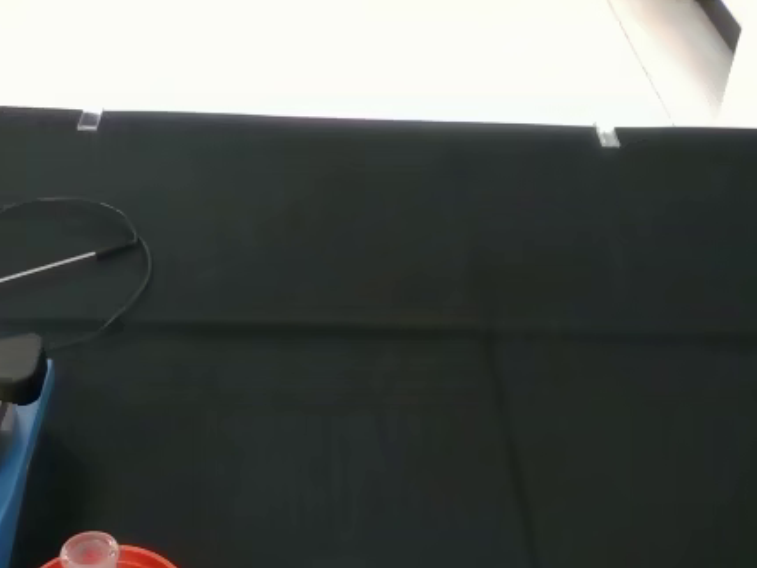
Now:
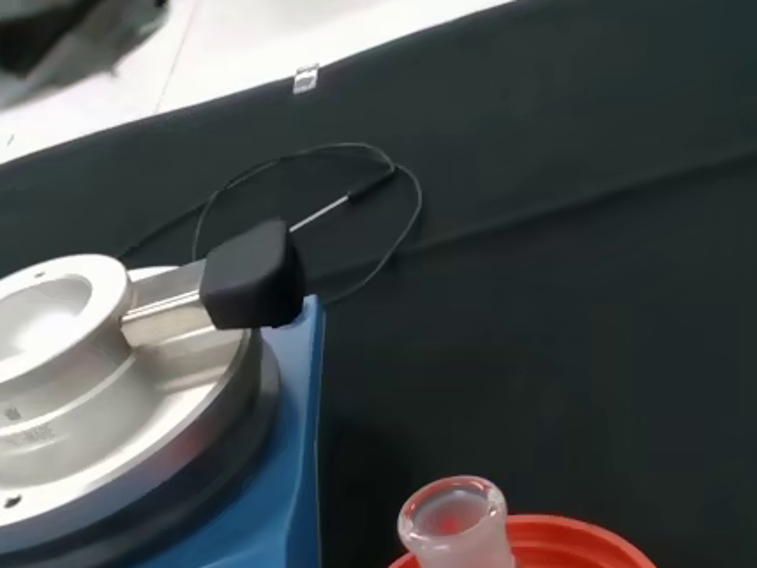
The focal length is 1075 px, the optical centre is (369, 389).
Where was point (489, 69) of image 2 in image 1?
[228, 175]
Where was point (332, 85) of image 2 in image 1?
[109, 134]
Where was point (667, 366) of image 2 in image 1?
[259, 459]
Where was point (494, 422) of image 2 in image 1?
[146, 468]
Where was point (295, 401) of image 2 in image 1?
[21, 441]
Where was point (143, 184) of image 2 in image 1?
out of view
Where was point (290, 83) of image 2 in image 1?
[76, 118]
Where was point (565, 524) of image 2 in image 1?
[156, 558]
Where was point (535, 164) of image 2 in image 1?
[232, 276]
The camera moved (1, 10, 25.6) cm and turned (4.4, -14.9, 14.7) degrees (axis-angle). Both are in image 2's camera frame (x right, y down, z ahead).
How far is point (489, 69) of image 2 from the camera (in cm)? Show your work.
Match in image 1: (228, 175)
Lens distortion: small
With the camera's turn undone = (228, 175) rotated by (-4.4, 14.9, -14.7) degrees = (468, 267)
Shift in y = 267 − 69 = 198 px
Pixels from centre = 267 − 389 = -122 px
Depth = (focal length × move down − pixels from centre × move ahead) ÷ shift = (1075 × 10 − (-122) × 25.6) ÷ 198 = (10750 − (-3123.2)) ÷ 198 = 13873.2 ÷ 198 = 70.1 cm
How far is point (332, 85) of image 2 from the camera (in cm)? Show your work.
Match in image 1: (109, 134)
Lens distortion: small
With the camera's turn undone = (109, 134) rotated by (-4.4, 14.9, -14.7) degrees = (349, 262)
Shift in y = 262 − 85 = 177 px
Pixels from centre = 262 − 389 = -127 px
Depth = (focal length × move down − pixels from centre × move ahead) ÷ shift = (1075 × 10 − (-127) × 25.6) ÷ 177 = (10750 − (-3251.2)) ÷ 177 = 14001.2 ÷ 177 = 79.1 cm
